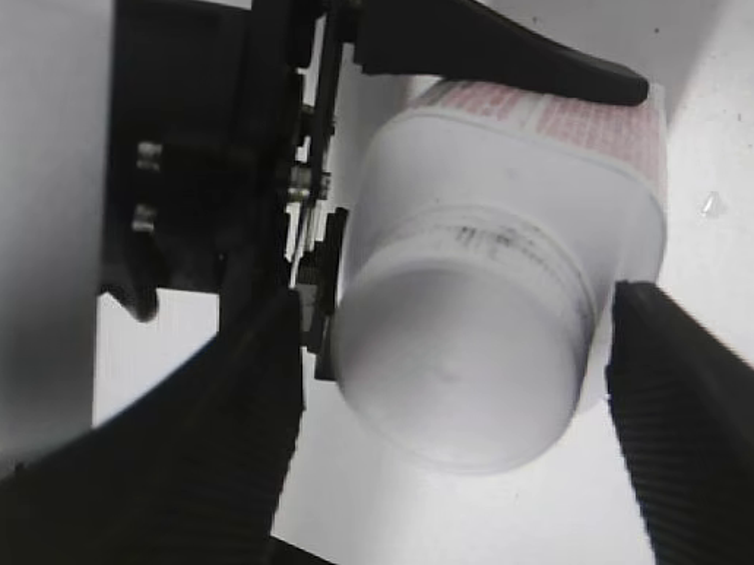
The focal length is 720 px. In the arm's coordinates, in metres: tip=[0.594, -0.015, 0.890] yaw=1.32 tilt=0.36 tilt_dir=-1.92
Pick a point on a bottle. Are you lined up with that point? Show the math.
Bottle: pixel (509, 203)
Going straight down, the gripper lands at: (458, 338)
Error right in the picture ≈ 0.009 m
Error up in the picture ≈ 0.027 m
Picture right, in the arm's axes = (cos(yaw), sin(yaw)) = (cos(1.32), sin(1.32)) = (0.248, 0.969)
Picture up, in the arm's axes = (-sin(yaw), cos(yaw)) = (-0.969, 0.248)
Move = error right × picture right + error up × picture up = 0.009 × (0.248, 0.969) + 0.027 × (-0.969, 0.248) = (-0.024, 0.015) m
New position = tip + move = (0.594, -0.015) + (-0.024, 0.015) = (0.570, 0.000) m
Length of the move = √((-0.024)² + 0.015²) = 0.028 m
Lined up (within 0.02 m)? 0.028 ≥ 0.02, so no
